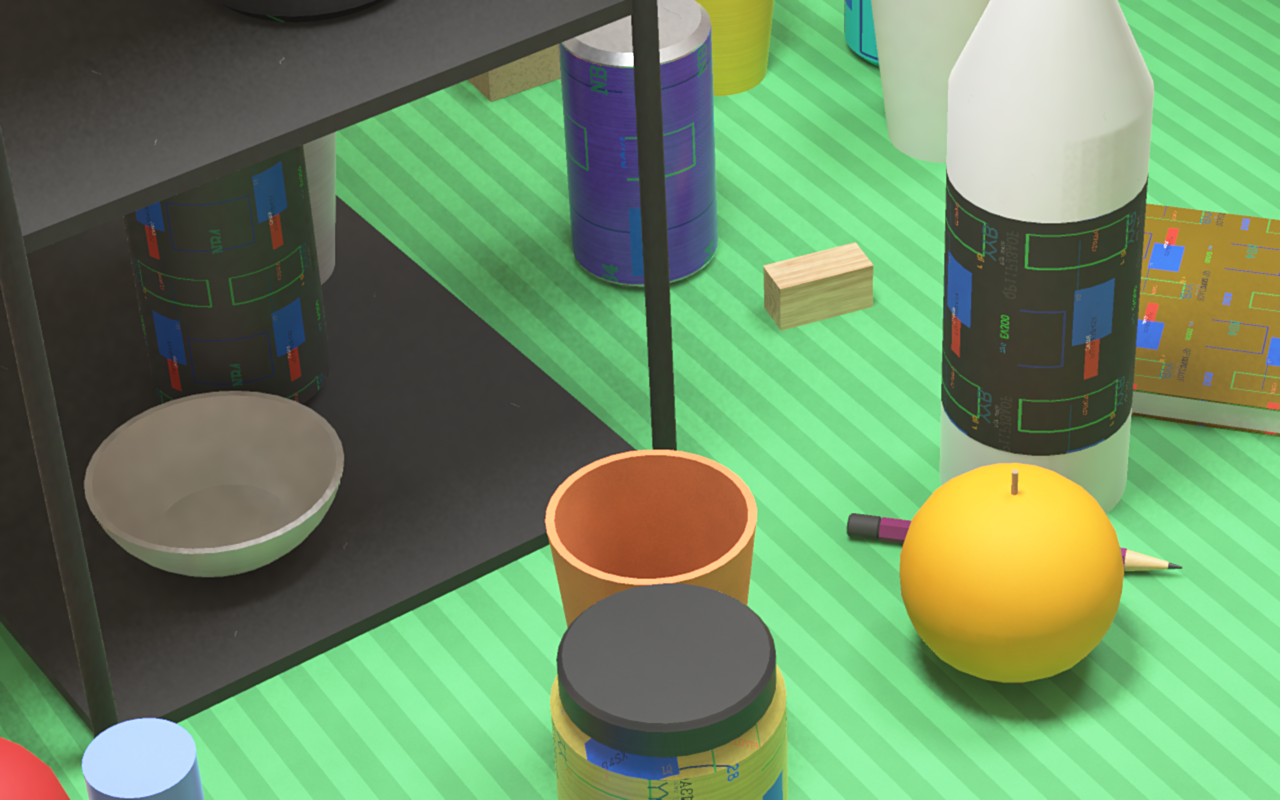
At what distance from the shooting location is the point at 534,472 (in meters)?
1.26

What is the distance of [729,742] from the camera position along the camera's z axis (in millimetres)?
984

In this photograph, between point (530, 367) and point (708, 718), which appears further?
point (530, 367)

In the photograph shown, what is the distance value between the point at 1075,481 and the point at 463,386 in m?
0.27

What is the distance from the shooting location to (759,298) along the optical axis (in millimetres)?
1361

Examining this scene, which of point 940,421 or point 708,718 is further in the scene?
point 940,421

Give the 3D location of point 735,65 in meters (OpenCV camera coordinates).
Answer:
(0.046, -0.162, 1.485)

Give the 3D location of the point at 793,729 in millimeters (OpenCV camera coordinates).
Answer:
(57, 123, 1142)

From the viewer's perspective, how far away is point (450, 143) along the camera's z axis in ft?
4.83

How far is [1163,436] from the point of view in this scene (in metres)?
1.27

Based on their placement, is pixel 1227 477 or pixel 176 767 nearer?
pixel 176 767

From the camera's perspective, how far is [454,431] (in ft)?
4.21

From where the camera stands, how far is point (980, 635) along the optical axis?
3.661 ft

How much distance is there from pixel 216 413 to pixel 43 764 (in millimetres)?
229

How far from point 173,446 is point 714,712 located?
0.36 metres

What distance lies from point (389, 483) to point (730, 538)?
0.21 meters

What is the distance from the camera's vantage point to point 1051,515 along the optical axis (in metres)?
1.12
